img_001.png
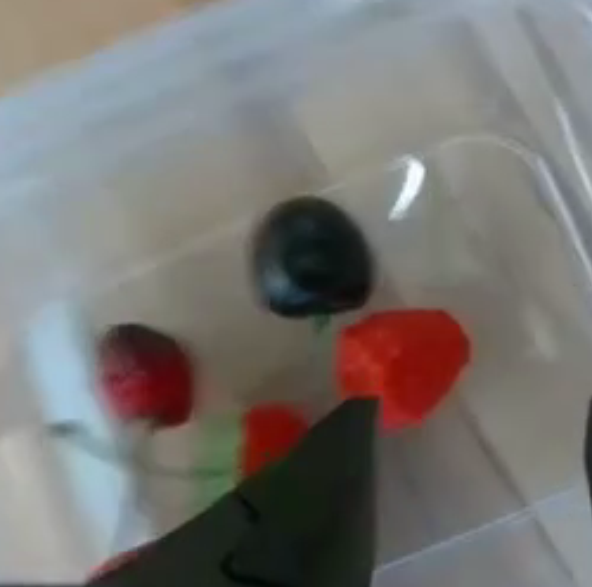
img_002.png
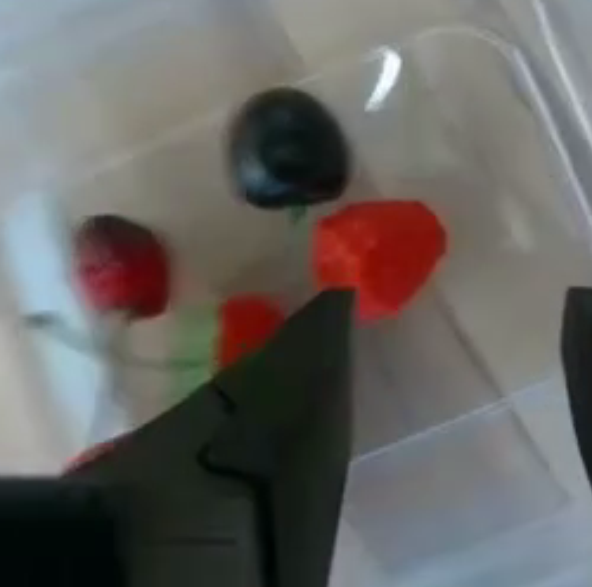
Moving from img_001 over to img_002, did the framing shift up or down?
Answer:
down
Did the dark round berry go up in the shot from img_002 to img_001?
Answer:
no
